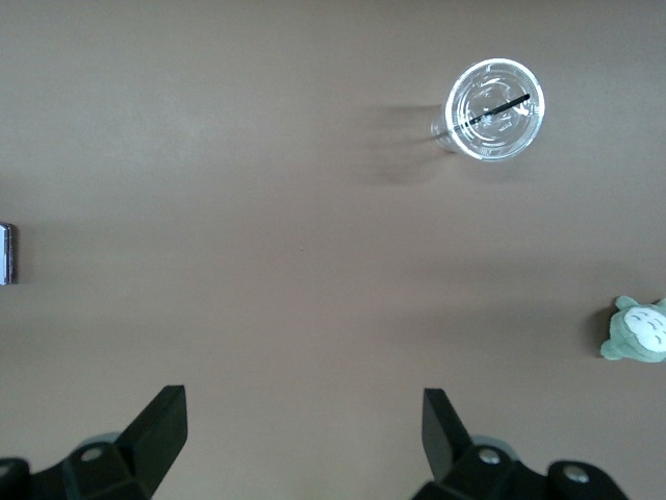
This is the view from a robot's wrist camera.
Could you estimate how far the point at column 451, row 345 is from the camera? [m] 0.590 m
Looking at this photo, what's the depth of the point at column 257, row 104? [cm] 53.1 cm
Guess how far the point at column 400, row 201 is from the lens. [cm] 55.3 cm
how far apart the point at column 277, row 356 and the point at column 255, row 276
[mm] 124 mm
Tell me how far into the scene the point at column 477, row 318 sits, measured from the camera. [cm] 58.3 cm
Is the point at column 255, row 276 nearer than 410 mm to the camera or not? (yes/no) No
